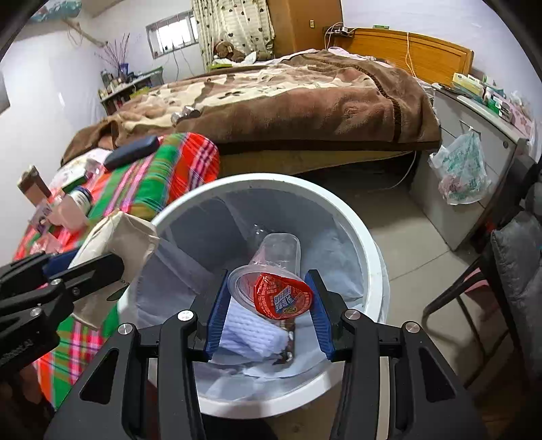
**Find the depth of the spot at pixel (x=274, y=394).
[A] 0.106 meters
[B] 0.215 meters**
A

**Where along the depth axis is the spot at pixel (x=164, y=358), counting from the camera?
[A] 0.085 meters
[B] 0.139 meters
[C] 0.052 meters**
C

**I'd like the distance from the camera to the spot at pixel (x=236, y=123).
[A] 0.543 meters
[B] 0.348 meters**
A

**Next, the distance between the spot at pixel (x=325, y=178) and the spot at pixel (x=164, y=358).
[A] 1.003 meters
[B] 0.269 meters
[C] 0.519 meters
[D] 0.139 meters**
A

